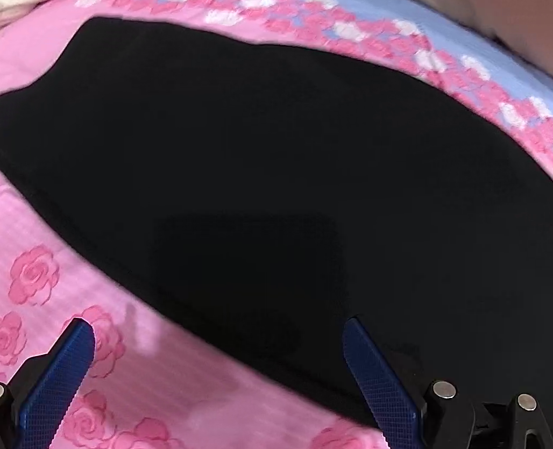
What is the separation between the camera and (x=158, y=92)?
18.7cm

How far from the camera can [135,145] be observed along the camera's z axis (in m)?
0.173

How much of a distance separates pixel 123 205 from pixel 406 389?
0.153 metres

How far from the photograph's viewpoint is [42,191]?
16.0 centimetres

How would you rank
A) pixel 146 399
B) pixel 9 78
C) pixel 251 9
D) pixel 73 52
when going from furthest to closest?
pixel 251 9 → pixel 9 78 → pixel 73 52 → pixel 146 399

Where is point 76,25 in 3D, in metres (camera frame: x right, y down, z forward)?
(-0.213, -0.230, 0.273)

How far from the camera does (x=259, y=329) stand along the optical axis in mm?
149

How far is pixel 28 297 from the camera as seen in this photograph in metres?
0.145

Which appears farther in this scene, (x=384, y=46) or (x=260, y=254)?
(x=384, y=46)

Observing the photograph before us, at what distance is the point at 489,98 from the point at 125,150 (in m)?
0.342

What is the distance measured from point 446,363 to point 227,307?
12.1cm

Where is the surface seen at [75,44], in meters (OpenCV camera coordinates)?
(-0.155, -0.149, 0.202)

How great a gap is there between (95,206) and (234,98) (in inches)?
4.09

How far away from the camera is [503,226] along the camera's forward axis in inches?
7.39

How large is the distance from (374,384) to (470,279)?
118 mm

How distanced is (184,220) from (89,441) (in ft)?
0.411

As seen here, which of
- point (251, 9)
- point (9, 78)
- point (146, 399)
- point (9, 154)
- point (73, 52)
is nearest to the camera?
point (146, 399)

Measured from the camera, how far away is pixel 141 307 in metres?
0.153

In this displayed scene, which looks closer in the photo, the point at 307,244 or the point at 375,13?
the point at 307,244

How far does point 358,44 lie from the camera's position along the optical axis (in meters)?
0.284

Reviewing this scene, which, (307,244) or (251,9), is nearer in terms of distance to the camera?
(307,244)

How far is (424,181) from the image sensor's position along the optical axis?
0.192 metres

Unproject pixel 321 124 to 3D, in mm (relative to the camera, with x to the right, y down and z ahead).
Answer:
(29, -60, 193)
